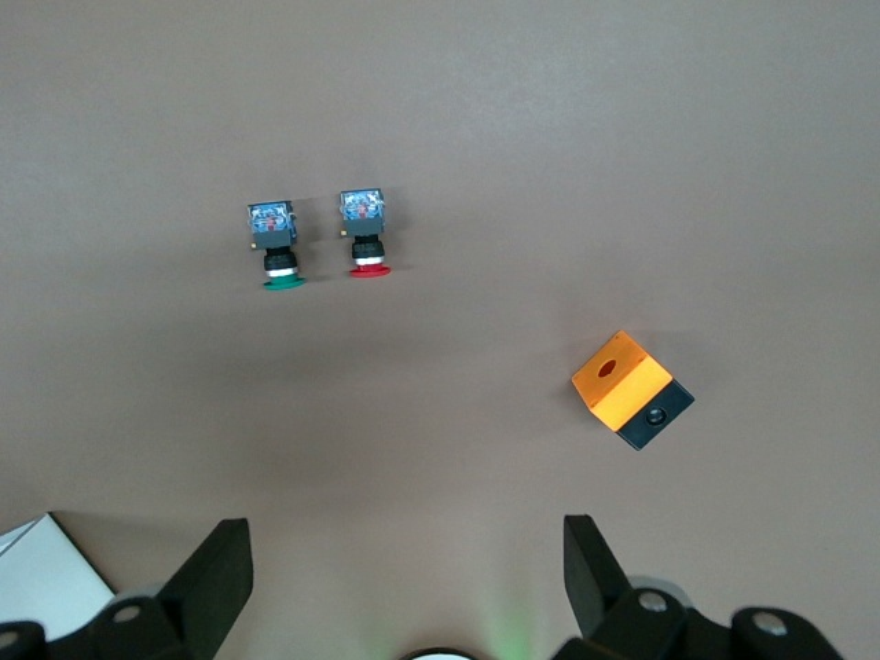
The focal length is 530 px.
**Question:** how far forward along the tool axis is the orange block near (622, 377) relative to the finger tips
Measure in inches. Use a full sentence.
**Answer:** Looking down the gripper's axis, the fingertips are behind the orange block near (622, 377) by 12.2 in.

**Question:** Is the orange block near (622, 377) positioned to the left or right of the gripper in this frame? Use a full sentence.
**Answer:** Horizontally, the orange block near (622, 377) is offset from the gripper to the right.

